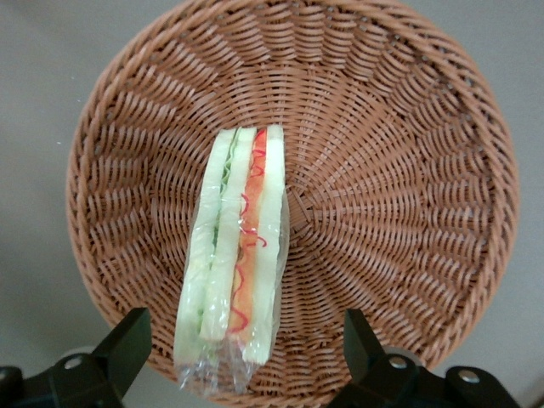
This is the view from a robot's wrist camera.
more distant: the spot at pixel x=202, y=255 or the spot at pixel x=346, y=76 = the spot at pixel x=346, y=76
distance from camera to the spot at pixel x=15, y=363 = 0.311 meters
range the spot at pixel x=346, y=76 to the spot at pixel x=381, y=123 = 0.042 meters
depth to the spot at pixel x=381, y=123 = 0.238 meters
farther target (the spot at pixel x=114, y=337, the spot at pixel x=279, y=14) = the spot at pixel x=279, y=14
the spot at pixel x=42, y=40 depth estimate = 0.250 meters
